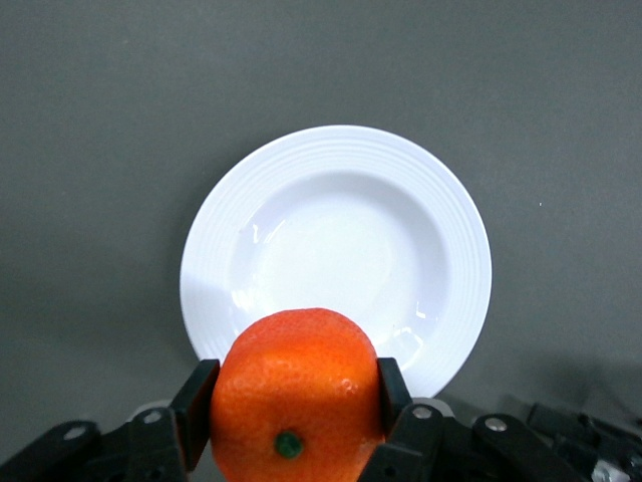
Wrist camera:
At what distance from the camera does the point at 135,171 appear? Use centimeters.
Around 27.6 cm.
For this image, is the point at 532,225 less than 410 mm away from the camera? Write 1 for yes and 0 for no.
1
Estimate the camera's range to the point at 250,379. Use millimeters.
Roughly 127 mm.
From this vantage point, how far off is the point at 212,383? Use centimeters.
14.8 cm from the camera.
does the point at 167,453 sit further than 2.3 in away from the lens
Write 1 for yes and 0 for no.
1
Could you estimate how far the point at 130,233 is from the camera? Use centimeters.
Its depth is about 28.1 cm.
